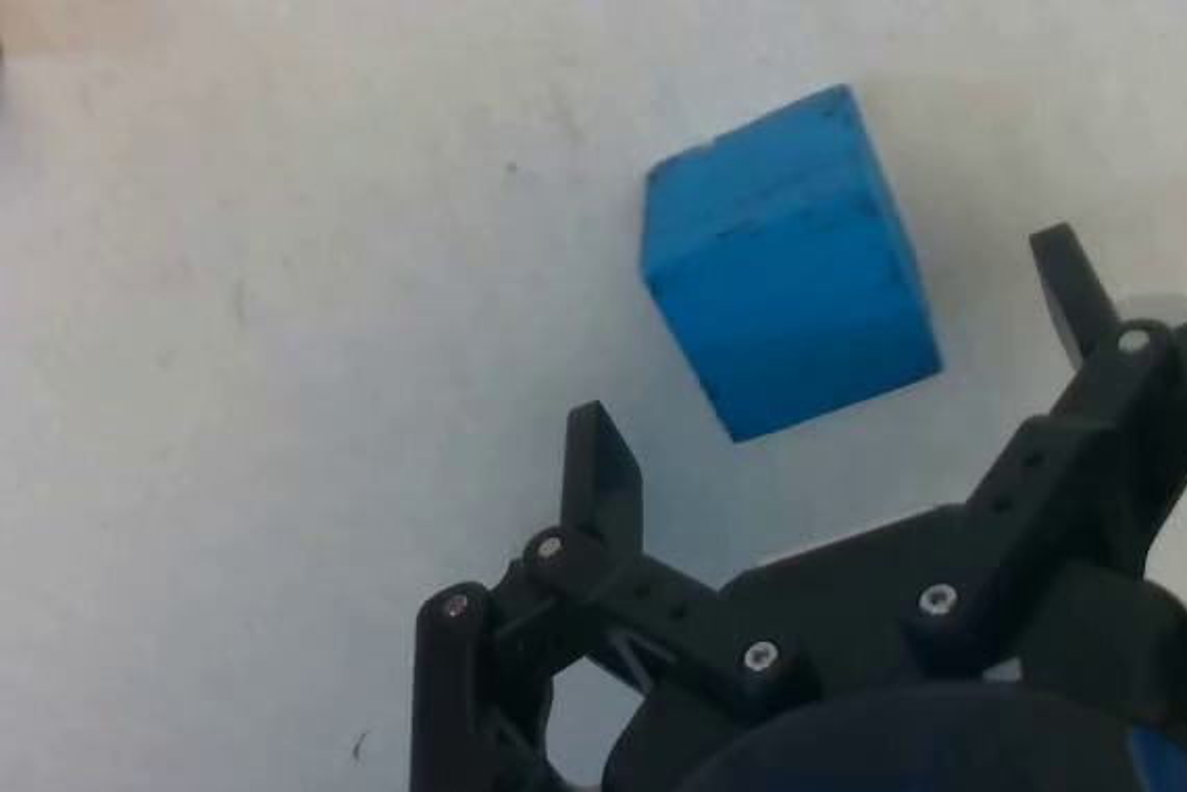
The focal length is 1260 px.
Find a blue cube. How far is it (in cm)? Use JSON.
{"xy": [779, 261], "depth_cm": 25.4}
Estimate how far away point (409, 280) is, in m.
0.316
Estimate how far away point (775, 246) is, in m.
0.252
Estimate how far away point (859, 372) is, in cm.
27.1
